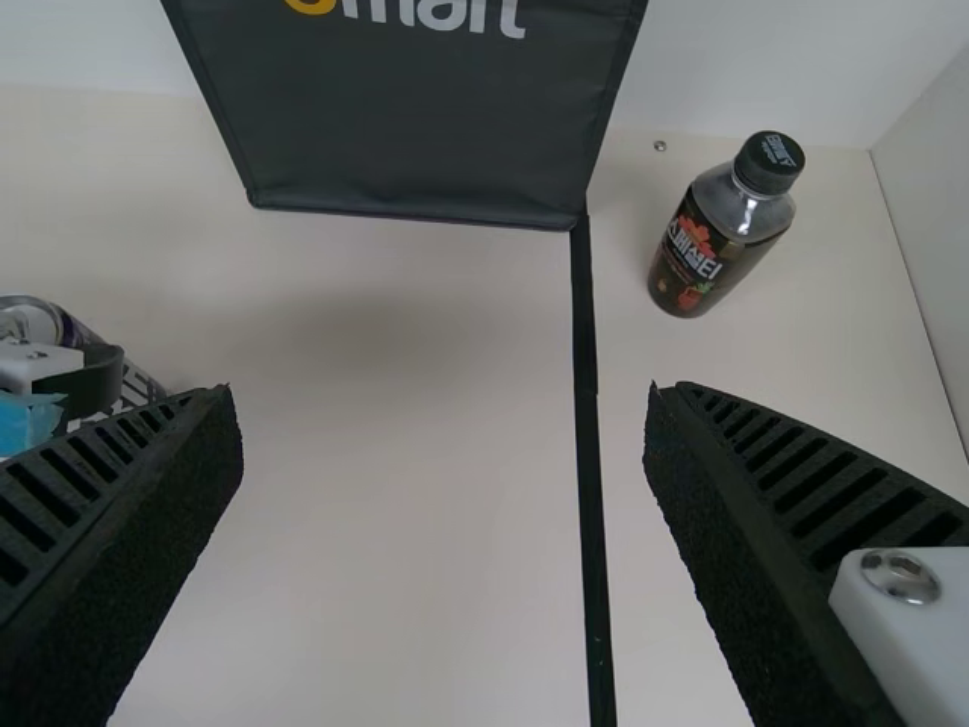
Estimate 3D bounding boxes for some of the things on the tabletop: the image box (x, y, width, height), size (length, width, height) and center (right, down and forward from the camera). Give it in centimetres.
1. dark plastic bottle: [648, 130, 157, 188]; [6.5, 5.0, 16.4]; [17.1, -8.9, 44.0] cm

